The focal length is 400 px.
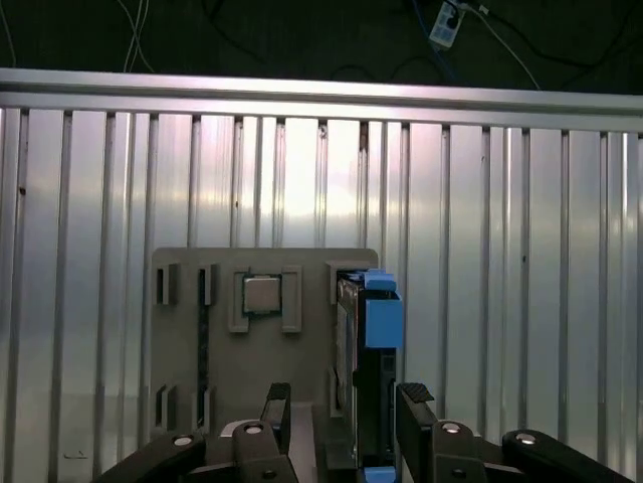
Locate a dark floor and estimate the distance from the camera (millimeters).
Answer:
(251,35), 1216 millimeters

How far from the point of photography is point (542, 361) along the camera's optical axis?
0.383 metres

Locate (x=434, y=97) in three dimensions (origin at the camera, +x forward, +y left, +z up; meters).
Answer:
(0.385, -0.112, 0.144)

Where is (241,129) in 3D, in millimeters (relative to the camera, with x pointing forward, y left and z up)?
(386, 75, 113)

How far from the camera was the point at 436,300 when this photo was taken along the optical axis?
0.381m

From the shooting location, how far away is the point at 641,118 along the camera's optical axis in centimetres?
39.2

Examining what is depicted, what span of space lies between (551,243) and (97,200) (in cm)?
43.8

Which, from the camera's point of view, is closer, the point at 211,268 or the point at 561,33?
the point at 211,268

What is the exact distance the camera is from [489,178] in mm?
389

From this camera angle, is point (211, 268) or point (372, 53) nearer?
point (211, 268)

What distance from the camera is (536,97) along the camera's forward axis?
38.8 cm

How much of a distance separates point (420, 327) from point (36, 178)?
0.389 m

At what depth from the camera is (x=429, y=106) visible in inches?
15.41

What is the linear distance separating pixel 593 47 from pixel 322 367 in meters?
1.484

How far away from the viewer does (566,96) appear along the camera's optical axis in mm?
389

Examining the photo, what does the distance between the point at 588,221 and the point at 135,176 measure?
0.442 metres

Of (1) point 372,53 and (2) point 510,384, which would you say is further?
(1) point 372,53

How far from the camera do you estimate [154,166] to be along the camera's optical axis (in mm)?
378
